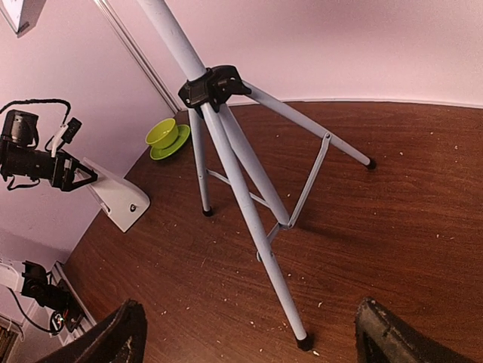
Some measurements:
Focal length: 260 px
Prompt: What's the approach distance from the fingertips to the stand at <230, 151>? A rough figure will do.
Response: Roughly 0.15m.

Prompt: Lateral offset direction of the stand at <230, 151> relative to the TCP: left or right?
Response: Pretty sure it's left.

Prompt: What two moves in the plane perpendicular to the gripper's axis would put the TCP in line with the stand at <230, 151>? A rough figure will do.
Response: Move 0.01m left and 0.02m up.

